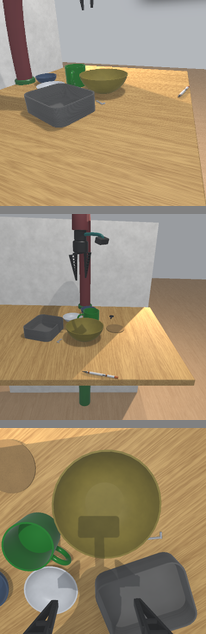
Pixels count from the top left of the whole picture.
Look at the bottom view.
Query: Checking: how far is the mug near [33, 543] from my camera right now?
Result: 46.0 cm
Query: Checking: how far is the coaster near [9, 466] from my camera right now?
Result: 41.9 cm
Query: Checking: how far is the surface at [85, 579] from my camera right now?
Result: 49.2 cm
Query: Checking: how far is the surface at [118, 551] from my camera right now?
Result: 41.9 cm
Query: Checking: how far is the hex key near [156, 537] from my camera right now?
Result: 47.0 cm
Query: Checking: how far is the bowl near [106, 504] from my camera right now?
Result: 44.7 cm
